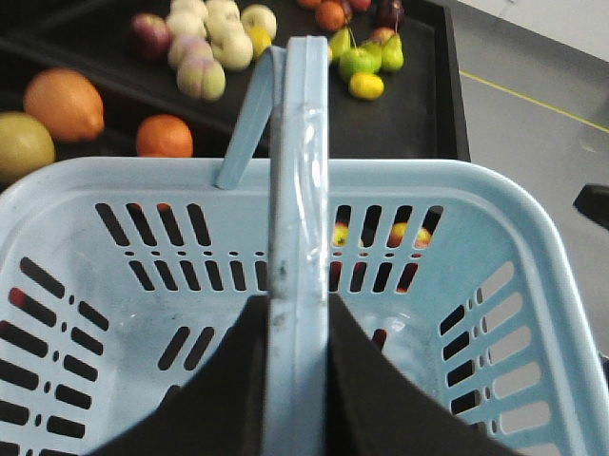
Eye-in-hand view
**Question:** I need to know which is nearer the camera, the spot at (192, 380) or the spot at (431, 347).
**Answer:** the spot at (192, 380)

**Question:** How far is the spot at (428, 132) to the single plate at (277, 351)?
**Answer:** This photo doesn't show any single plate.

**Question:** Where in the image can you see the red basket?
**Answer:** I can't answer that: there isn't a red basket in the photo.

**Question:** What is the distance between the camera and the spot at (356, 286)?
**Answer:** 35.1 centimetres

